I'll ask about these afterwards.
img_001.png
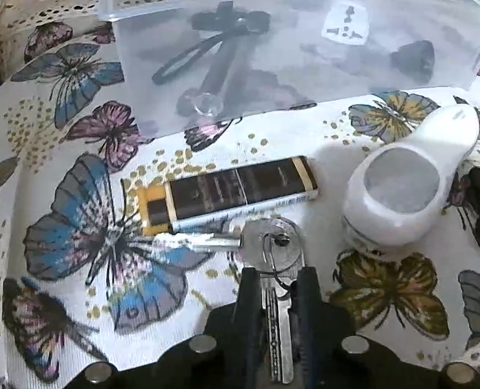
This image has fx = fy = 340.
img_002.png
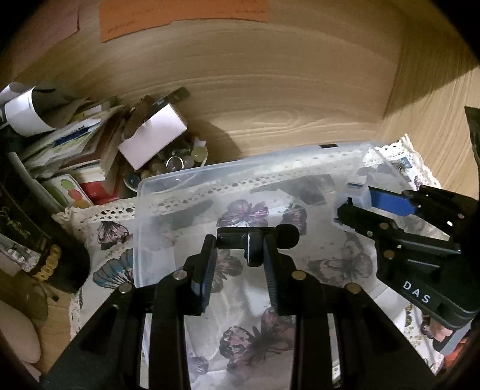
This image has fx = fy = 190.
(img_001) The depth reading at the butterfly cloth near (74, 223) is 0.142 m.
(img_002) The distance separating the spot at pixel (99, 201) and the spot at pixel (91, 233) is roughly 0.048 m.
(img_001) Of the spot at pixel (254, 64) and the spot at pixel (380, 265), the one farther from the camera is the spot at pixel (254, 64).
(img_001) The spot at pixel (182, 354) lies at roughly 0.075 m from the camera.
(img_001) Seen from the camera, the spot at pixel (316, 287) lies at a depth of 0.101 m.
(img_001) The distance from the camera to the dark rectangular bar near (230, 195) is 0.143 m.
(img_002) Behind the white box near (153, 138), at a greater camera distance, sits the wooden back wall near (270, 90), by 0.069 m.
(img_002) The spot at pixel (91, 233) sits 0.157 m from the camera.
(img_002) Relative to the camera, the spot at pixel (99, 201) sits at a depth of 0.149 m.
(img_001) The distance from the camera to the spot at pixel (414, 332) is 0.113 m.
